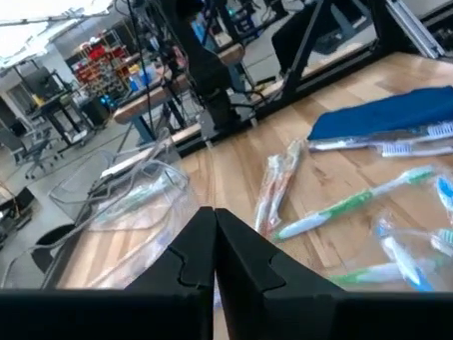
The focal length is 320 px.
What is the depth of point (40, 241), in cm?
63.1
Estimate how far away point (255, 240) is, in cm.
7.8
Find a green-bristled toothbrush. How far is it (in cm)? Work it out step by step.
Pixel: (414, 176)
Edges: (274, 236), (434, 168)
Size in pixels = sqrt((434 - 274)^2 + (236 - 168)^2) = 174 px
True size ≈ 18.8 cm
Distance = focal length * true size / size in pixels = 320 * 18.8 / 174 = 34.6 cm
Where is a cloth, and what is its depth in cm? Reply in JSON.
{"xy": [428, 106], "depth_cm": 43.3}
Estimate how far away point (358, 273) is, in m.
0.289
